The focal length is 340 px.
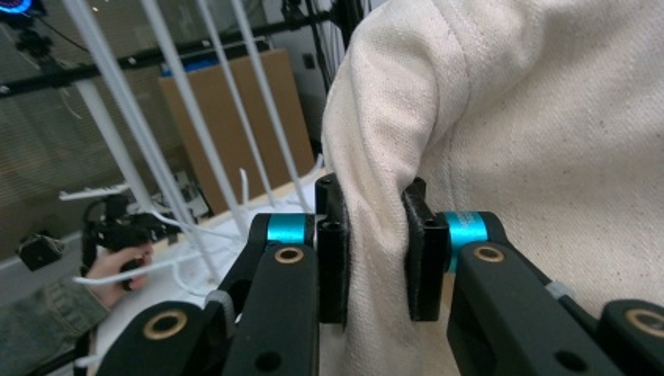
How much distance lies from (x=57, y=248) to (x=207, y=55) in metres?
1.70

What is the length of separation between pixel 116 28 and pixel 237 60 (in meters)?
0.91

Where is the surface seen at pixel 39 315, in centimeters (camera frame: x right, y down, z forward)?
(-38.3, 16.8, 44.4)

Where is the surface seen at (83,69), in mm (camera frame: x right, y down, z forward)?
(-785, -373, 1069)

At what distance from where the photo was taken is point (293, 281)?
0.207 ft

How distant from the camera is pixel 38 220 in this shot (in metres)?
2.41

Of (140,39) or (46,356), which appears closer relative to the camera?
(46,356)

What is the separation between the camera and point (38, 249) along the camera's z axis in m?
2.26

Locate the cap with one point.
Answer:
(501, 157)

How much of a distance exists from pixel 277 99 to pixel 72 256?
1730 millimetres

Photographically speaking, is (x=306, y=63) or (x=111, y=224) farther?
(x=306, y=63)

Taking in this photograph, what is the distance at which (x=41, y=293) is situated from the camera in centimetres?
45.2

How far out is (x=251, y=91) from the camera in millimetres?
2104

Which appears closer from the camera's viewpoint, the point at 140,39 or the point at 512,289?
the point at 512,289

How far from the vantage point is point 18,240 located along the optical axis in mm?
2380

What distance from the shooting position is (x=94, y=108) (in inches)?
80.70

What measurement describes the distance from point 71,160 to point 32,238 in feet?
1.89

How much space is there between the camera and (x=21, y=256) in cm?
221.0
